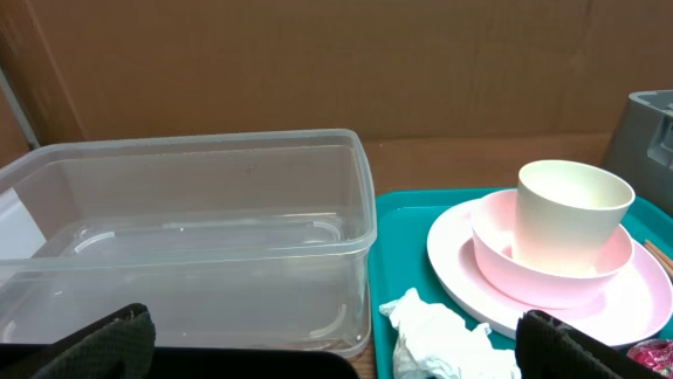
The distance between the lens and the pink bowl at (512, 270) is 28.5 cm.
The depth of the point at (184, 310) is 27.3 cm.
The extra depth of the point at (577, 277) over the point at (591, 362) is 19.4 cm.
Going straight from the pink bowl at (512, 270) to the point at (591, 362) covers 23.5 cm.
